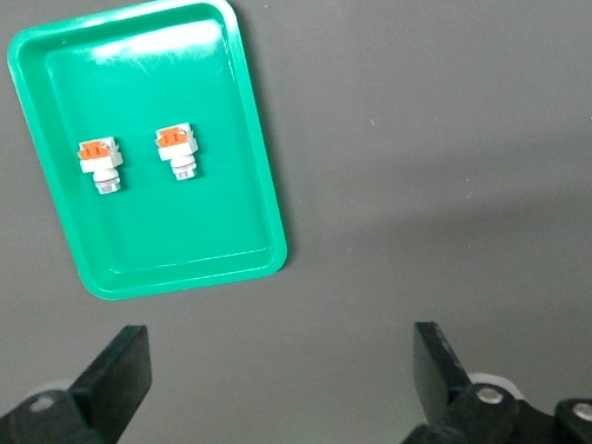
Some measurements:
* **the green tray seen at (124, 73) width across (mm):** 263
